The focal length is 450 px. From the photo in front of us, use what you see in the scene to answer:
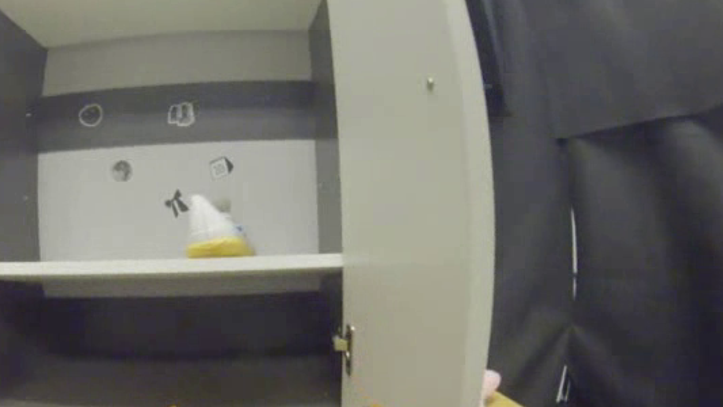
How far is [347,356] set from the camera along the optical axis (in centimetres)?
44.3

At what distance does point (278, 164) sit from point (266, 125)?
80mm

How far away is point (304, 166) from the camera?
727mm

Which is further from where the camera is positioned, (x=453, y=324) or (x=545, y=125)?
(x=545, y=125)

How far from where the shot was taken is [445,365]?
24.4cm

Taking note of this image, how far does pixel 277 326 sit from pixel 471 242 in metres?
0.530

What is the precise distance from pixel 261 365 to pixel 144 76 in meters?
0.588

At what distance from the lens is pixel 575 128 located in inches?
41.71

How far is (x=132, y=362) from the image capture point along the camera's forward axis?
54.3 cm

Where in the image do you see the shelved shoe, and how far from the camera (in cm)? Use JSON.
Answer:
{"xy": [216, 231], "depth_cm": 44.0}

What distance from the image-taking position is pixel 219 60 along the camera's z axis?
2.305 feet

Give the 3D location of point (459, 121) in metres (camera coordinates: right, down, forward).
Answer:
(0.056, -0.052, 0.235)

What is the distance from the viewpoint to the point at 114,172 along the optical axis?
64.5 centimetres

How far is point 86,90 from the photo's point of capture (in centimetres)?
63.7

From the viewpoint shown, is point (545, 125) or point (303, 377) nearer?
point (303, 377)

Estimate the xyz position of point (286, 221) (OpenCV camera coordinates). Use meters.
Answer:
(-0.124, 0.034, 0.715)

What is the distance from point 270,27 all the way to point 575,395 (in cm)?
128.6

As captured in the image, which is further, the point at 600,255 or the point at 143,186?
the point at 600,255
